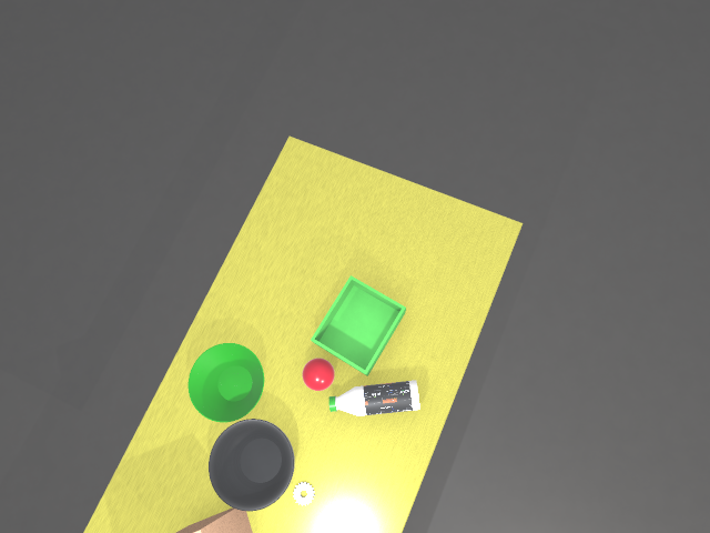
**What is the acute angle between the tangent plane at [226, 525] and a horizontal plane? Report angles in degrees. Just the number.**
90

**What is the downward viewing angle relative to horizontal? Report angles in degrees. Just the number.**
74

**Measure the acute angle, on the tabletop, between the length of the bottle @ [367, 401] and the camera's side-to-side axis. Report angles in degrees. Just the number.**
6

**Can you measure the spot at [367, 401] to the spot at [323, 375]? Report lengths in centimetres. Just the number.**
10.2

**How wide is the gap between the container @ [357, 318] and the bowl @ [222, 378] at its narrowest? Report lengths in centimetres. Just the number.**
11.0

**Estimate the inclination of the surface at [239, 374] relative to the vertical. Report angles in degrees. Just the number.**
90

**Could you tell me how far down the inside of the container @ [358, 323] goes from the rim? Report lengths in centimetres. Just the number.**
5.5

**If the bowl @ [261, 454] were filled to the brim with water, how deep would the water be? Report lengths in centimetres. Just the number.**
7.6

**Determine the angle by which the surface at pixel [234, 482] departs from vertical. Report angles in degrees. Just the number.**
37

